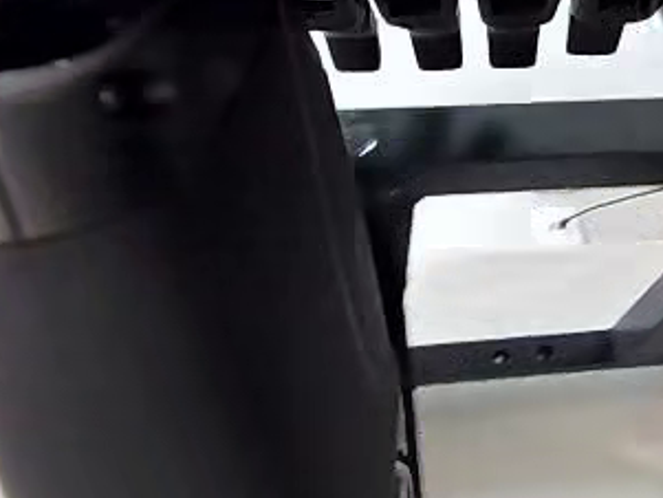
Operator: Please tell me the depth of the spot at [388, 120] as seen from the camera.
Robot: roughly 7 inches
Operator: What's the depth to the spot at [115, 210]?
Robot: roughly 2 inches
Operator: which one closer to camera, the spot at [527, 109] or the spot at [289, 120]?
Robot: the spot at [289, 120]
